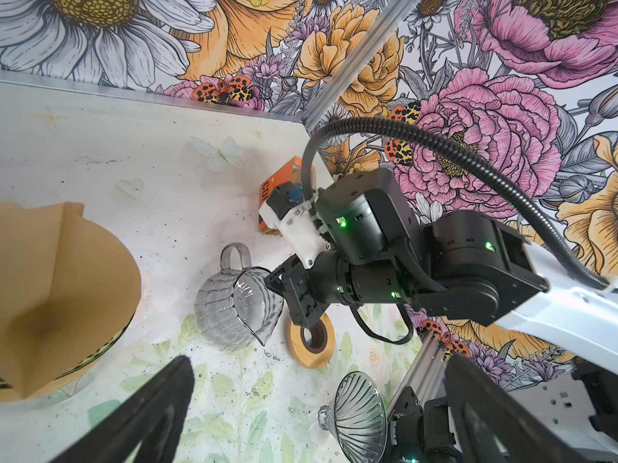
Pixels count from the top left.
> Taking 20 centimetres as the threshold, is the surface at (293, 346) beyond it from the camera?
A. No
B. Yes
B
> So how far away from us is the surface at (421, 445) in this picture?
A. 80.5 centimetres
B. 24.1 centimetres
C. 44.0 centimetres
C
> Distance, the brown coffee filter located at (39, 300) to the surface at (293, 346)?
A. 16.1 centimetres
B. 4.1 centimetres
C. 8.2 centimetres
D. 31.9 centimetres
D
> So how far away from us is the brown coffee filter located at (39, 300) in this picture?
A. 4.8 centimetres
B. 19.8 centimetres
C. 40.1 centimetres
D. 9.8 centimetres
B
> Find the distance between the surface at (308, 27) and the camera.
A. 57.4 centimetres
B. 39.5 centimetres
A
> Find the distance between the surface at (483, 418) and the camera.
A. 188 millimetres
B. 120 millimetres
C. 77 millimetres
C
